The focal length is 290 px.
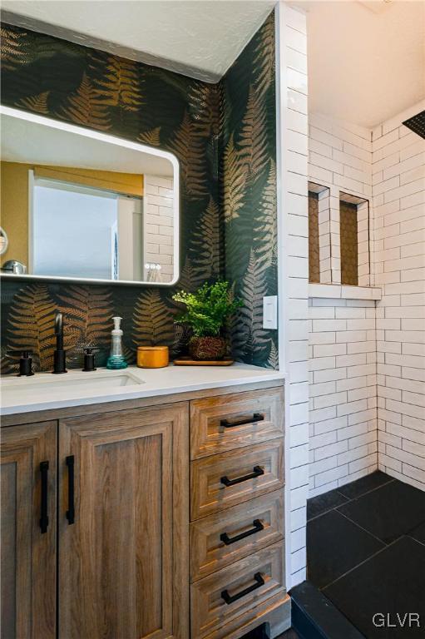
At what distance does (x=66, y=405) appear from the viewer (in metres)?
0.77

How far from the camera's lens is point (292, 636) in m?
1.13

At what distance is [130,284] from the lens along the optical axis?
4.53 feet

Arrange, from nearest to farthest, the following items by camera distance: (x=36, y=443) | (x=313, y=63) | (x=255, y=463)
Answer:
(x=36, y=443) < (x=255, y=463) < (x=313, y=63)

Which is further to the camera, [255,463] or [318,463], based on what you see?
[318,463]

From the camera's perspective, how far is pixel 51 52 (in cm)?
129

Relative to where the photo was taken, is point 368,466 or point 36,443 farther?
point 368,466

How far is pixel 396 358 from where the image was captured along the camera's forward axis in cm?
207

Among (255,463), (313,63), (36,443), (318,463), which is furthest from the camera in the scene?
(318,463)

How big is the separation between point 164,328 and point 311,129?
1658mm

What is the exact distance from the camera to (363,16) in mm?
1310

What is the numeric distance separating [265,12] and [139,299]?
1.40m

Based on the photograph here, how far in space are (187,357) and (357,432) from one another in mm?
1467

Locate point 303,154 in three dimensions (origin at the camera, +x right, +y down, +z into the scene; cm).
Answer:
(39, -71, 124)

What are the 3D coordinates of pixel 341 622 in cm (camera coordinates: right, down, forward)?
(49, 116, 109)

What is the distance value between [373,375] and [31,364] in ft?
7.32

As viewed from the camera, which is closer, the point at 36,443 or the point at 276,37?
the point at 36,443

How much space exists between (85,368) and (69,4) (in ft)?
5.02

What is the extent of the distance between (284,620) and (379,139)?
291cm

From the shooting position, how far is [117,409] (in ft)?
2.73

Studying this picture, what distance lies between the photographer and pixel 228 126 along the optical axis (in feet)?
5.15

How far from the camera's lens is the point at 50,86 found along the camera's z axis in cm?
128

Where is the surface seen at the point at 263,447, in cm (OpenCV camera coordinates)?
(19, 49, 109)
